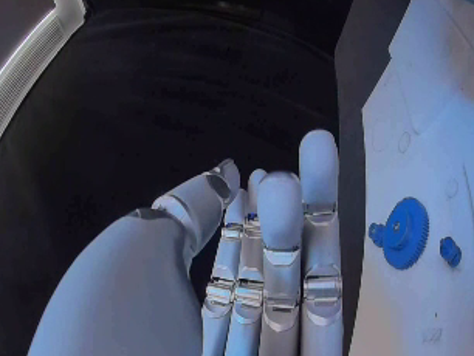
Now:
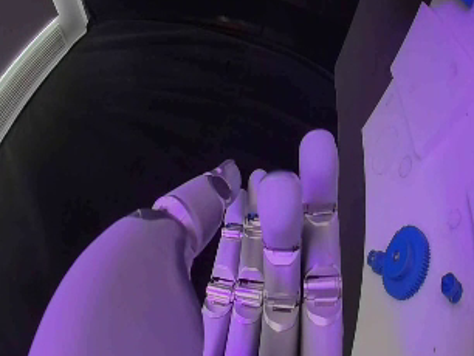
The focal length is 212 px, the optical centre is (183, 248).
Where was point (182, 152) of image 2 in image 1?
[183, 137]
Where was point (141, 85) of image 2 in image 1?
[141, 73]
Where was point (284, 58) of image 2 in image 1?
[283, 42]
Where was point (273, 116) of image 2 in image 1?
[273, 100]
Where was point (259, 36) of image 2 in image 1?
[258, 21]
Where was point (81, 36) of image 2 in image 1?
[79, 26]
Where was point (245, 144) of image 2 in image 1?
[246, 128]
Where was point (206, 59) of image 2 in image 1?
[206, 45]
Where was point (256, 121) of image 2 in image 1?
[256, 105]
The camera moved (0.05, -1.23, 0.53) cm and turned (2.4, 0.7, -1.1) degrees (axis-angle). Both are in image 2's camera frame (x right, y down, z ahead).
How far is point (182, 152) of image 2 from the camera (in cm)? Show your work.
In image 1: (183, 137)
Lens distortion: too large to triangulate
Depth by eye ≈ 66.6 cm
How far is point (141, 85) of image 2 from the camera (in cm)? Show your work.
In image 1: (141, 73)
Lens distortion: too large to triangulate
Depth by eye ≈ 78.8 cm
